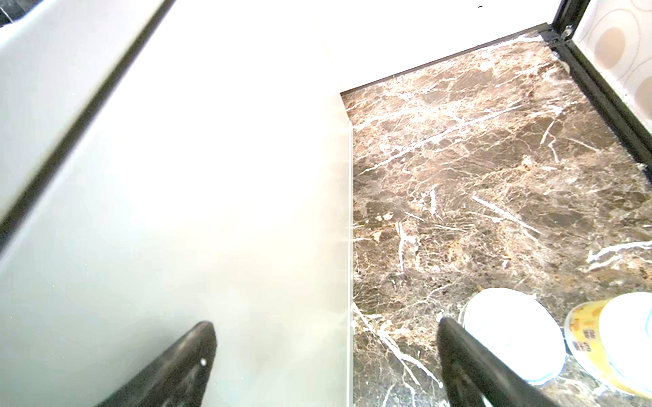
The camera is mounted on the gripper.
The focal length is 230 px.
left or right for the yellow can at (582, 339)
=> right
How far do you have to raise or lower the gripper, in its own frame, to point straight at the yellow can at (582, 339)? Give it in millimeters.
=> down 119
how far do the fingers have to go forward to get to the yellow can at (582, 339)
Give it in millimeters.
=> 75
